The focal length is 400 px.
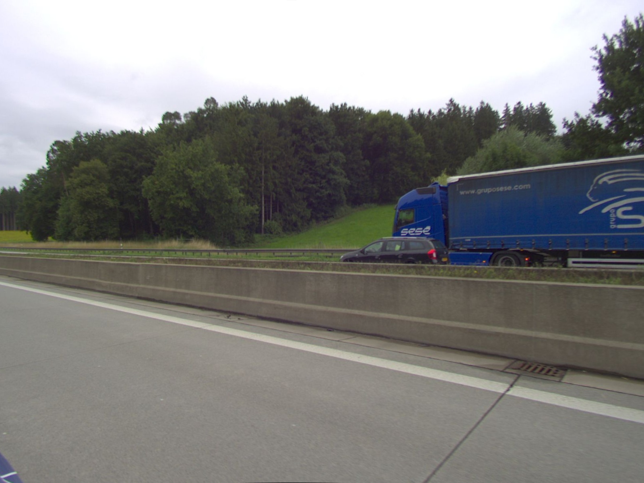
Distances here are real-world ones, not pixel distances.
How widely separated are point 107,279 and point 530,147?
34.5m

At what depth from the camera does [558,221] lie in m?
15.3

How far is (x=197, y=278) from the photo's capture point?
31.2 feet

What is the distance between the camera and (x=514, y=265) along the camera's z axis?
7.40 meters

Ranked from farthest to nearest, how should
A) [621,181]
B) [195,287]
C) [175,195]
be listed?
[175,195], [621,181], [195,287]

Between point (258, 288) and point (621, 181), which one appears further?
point (621, 181)

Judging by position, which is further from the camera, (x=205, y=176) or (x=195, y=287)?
(x=205, y=176)

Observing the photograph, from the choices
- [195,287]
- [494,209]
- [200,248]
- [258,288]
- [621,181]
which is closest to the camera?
[258,288]

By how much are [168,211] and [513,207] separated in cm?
4585

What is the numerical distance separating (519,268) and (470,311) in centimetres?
214

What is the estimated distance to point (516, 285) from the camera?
540cm

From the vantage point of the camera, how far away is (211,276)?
923 centimetres

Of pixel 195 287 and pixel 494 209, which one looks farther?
pixel 494 209

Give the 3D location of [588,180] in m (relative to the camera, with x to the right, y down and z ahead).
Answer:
(9.33, -2.08, 14.84)

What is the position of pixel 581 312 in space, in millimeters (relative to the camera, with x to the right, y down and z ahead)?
(3057, 816, 4987)

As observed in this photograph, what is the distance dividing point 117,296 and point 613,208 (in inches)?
652

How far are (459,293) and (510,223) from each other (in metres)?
11.9

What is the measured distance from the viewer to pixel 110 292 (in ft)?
39.9

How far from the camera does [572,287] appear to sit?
5.04 metres

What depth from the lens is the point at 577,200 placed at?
15086 mm

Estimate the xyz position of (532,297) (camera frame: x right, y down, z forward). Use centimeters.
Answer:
(265, 69, 530)

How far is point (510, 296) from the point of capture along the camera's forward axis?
5408mm

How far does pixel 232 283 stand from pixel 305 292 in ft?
6.85
